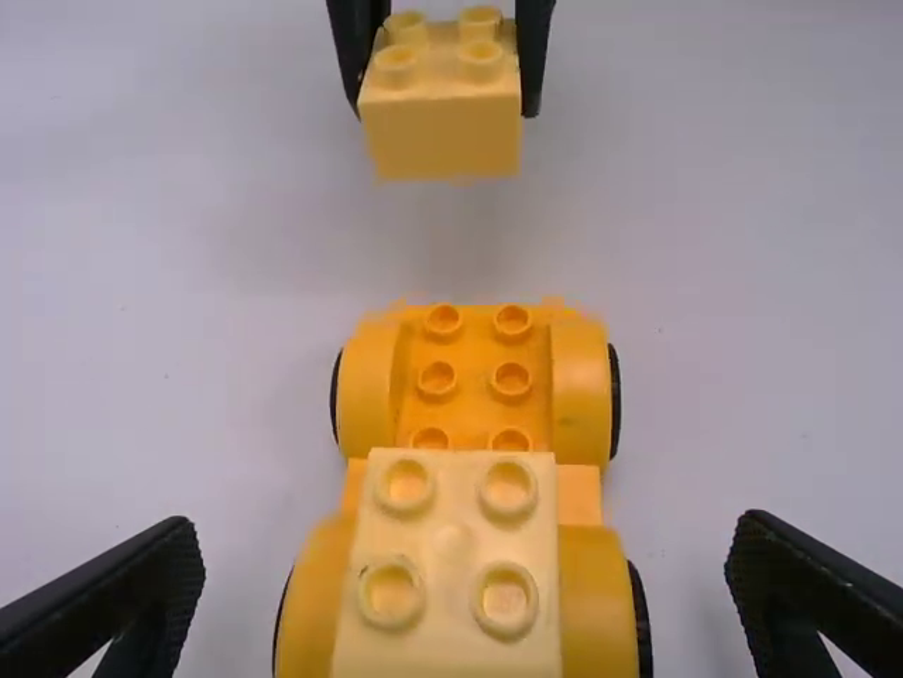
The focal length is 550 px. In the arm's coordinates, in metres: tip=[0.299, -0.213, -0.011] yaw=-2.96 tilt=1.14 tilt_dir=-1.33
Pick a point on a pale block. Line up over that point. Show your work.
Pale block: at (453, 579)
Where the gripper would land: (466, 544)
Error right in the picture ~ 0.000 m
Error up in the picture ~ -0.008 m
Picture right, in the arm's axes = (cos(yaw), sin(yaw)) = (cos(-2.96), sin(-2.96)) = (-0.984, -0.181)
Picture up, in the arm's axes = (-sin(yaw), cos(yaw)) = (0.181, -0.984)
Move = error right * picture right + error up * picture up = 0.000 * (-0.984, -0.181) + (-0.008) * (0.181, -0.984) = (-0.001, 0.008) m
New position = tip + move = (0.299, -0.213) + (-0.001, 0.008) = (0.298, -0.205) m
Distance to move = sqrt((-0.001)**2 + 0.008**2) = 0.008 m
Already lined up (within 0.02 m)? 0.008 < 0.02, so yes
